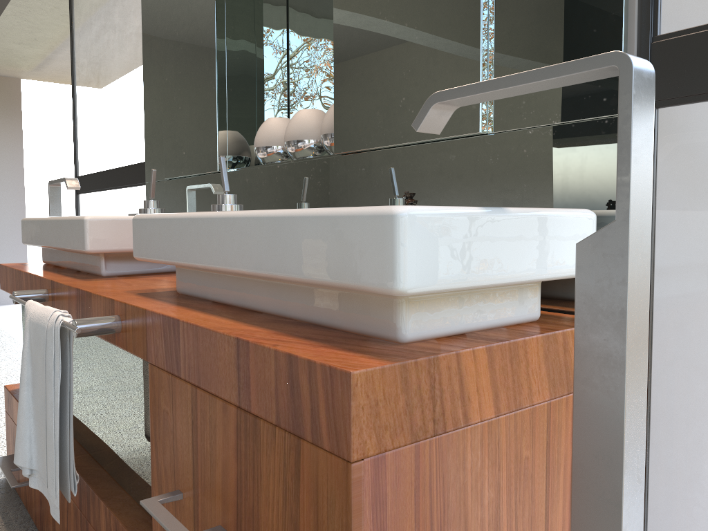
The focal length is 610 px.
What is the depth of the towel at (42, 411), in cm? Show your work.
Edge pixels: (45, 305), (52, 518)
True span ~ 40.6 cm
Apparent span = sqrt((52 - 45)**2 + (518 - 305)**2) = 213 px
Depth = focal length * true span / apparent span = 610 * 40.6 / 213 = 116.3 cm
